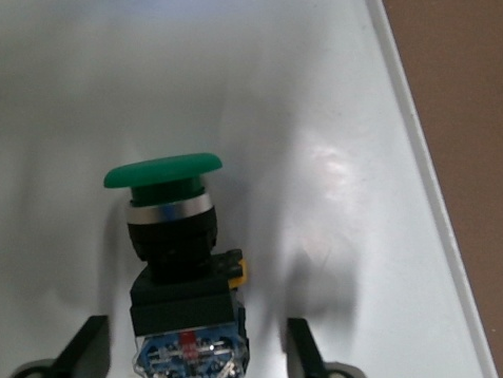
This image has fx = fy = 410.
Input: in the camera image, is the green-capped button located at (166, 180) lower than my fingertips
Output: no
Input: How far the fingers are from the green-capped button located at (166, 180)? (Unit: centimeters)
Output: 7.4 cm
